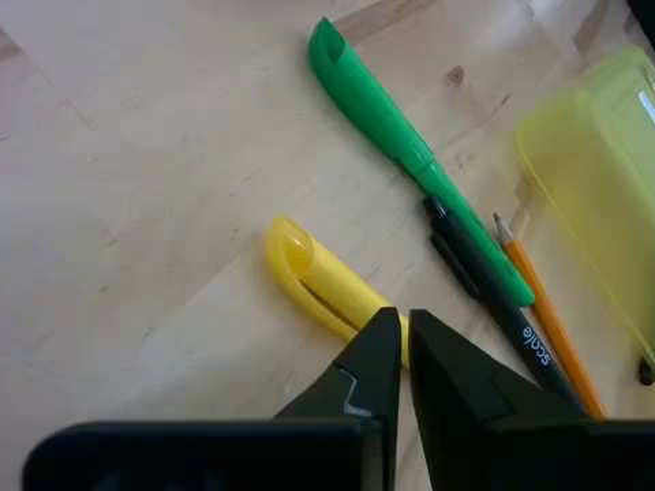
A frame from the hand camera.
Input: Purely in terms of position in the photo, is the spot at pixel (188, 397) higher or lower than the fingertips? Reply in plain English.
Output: The spot at pixel (188, 397) is lower in the photo.
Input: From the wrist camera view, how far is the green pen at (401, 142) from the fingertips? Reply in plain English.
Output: It measures 3 in.
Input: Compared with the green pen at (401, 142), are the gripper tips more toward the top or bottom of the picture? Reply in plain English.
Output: The gripper tips are closer to the bottom edge than the green pen at (401, 142).
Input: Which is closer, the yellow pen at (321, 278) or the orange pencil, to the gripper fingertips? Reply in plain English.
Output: The yellow pen — that one's closer.
